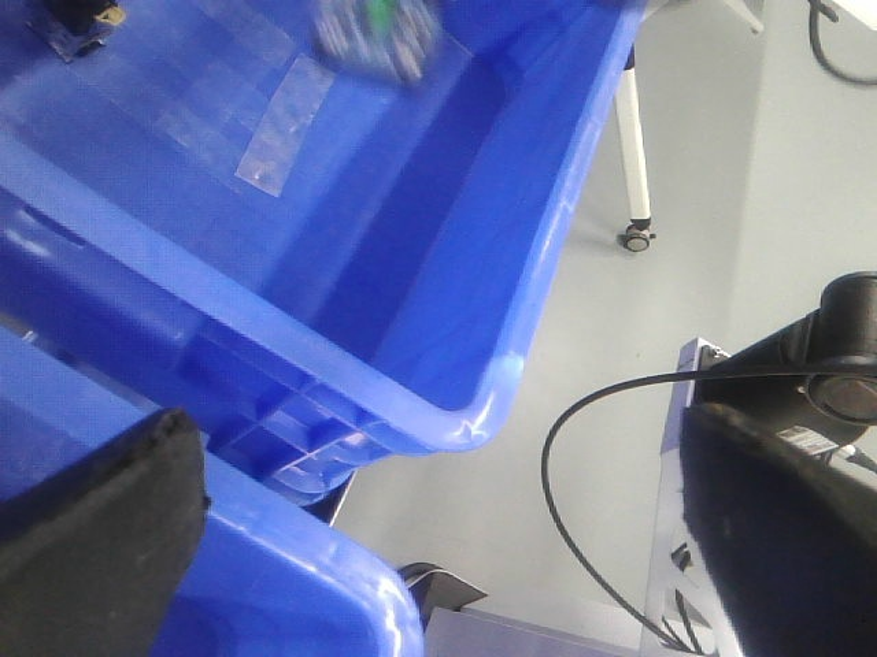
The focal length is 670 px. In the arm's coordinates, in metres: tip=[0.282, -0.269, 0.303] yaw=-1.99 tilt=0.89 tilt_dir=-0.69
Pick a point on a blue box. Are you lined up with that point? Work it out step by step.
Blue box: pixel (306, 253)
Where the gripper would land if lowered straight down: (315, 561)
Offset right in the picture ≈ 0.004 m
Offset up in the picture ≈ 0.200 m
Picture right, in the arm's axes = (cos(yaw), sin(yaw)) = (cos(-1.99), sin(-1.99)) = (-0.407, -0.913)
Picture up, in the arm's axes = (-sin(yaw), cos(yaw)) = (0.913, -0.407)
Move = offset right × picture right + offset up × picture up = 0.004 × (-0.407, -0.913) + 0.200 × (0.913, -0.407) = (0.181, -0.085) m
New position = tip + move = (0.282, -0.269) + (0.181, -0.085) = (0.463, -0.354) m
Distance to move = √(0.181² + (-0.085)²) = 0.200 m
Lined up (within 0.02 m)? 0.200 ≥ 0.02, so no
